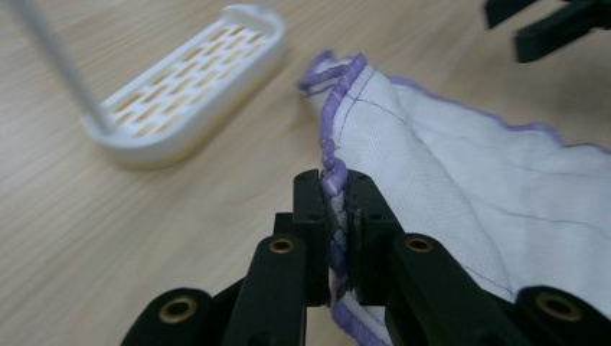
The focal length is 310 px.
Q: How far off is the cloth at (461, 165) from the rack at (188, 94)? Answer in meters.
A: I'd say 0.193 meters.
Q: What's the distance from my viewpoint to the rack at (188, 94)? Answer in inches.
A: Roughly 8.6 inches.
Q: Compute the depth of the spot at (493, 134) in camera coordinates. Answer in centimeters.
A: Its depth is about 22.0 centimeters.
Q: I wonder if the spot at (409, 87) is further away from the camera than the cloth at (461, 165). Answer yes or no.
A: yes
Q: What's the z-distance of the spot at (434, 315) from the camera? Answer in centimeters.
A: Its depth is about 5.1 centimeters.
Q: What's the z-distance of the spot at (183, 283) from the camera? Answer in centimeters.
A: It's 16.0 centimeters away.
